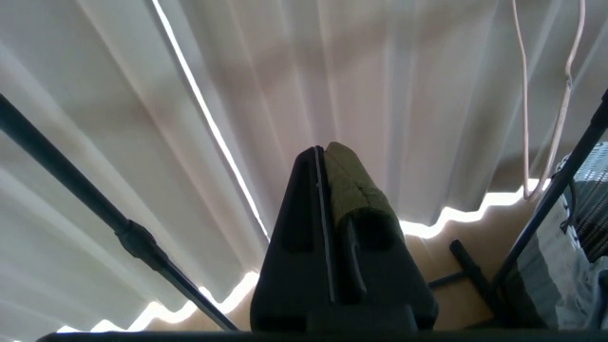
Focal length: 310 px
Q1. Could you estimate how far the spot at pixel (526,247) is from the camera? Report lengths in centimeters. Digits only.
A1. 80.8

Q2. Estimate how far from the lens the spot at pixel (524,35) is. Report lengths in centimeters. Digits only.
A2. 69.0

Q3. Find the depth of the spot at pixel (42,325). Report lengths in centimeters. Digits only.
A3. 105.1

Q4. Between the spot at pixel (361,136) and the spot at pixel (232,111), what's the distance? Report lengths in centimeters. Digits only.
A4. 33.2

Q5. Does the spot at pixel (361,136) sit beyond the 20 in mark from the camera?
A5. yes

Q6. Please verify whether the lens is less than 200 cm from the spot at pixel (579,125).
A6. yes

